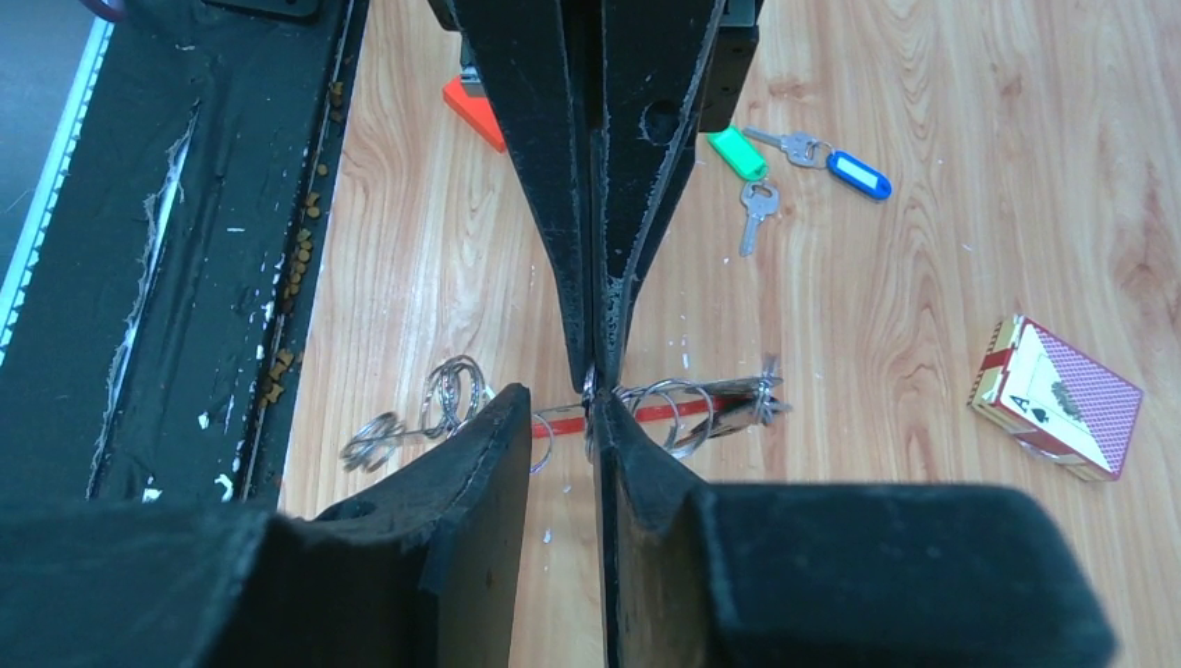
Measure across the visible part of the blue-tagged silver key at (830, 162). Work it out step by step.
Physical size ≈ 10.4 cm
Opposite edges: (749, 126), (892, 189)
Size in the image = √((892 − 749)² + (189 − 126)²) = 156 px
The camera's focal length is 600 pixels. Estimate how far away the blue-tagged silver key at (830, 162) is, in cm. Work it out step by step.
Distance = focal length × physical size ÷ size in the image = 600 × 10.4 ÷ 156 = 40.0 cm
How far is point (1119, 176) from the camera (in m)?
0.44
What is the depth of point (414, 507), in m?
0.08
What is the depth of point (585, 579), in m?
0.31
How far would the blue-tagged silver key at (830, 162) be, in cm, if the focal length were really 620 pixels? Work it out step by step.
Distance = focal length × physical size ÷ size in the image = 620 × 10.4 ÷ 156 = 41.3 cm
